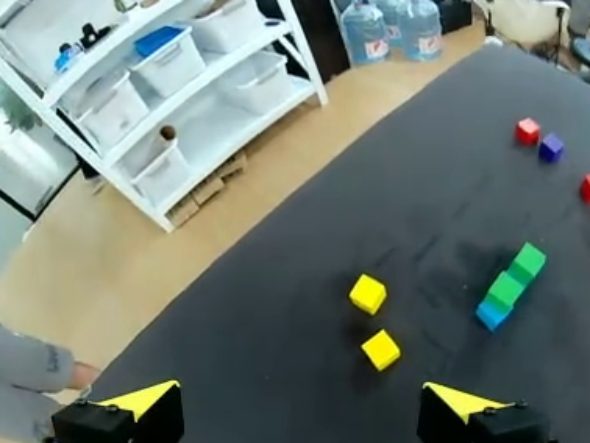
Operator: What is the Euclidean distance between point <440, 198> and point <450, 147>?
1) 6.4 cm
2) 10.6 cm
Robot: 2)
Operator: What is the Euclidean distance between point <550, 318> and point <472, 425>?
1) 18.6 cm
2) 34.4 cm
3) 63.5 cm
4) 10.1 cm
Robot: 2)
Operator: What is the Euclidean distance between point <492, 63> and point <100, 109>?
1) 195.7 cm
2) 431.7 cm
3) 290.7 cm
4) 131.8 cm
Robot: 4)
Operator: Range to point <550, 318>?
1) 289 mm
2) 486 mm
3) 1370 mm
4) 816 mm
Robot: 1)
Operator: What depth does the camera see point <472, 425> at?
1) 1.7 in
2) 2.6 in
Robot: 2)
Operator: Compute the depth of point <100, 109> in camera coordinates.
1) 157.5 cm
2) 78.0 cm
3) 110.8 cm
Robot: 3)
